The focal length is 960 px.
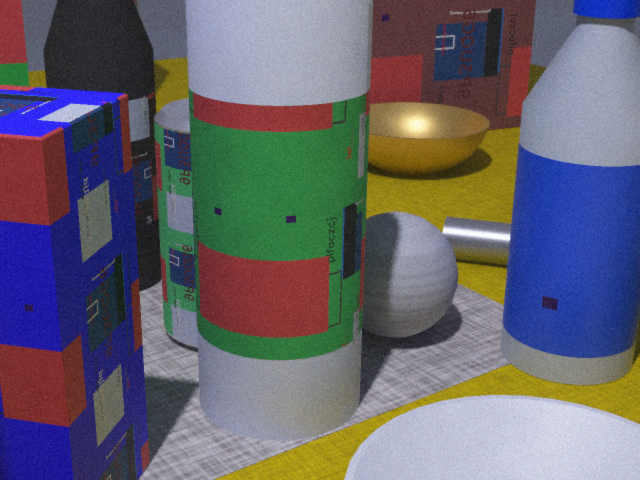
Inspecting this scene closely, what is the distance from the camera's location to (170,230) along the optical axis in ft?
1.577

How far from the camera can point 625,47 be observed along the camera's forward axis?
43.1 cm

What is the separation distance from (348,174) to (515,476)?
0.463 ft

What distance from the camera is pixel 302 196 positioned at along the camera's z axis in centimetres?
38.4

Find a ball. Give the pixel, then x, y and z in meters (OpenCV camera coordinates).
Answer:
(406, 275), at (0.043, 0.018, 0.480)

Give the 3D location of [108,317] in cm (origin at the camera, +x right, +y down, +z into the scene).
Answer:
(-7.7, 2.8, 35.0)

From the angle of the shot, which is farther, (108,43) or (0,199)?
(108,43)

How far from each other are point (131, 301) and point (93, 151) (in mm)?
70

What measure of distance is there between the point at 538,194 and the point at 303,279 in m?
0.128

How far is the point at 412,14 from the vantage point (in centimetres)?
84.8

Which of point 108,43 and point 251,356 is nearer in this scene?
point 251,356

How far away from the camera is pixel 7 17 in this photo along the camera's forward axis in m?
0.720

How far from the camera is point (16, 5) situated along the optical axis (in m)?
0.719

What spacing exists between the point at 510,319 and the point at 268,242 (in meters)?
0.158

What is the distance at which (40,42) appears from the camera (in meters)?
4.915

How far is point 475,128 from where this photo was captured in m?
0.818

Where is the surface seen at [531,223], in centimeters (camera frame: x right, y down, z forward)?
(10.1, -0.8, 45.9)
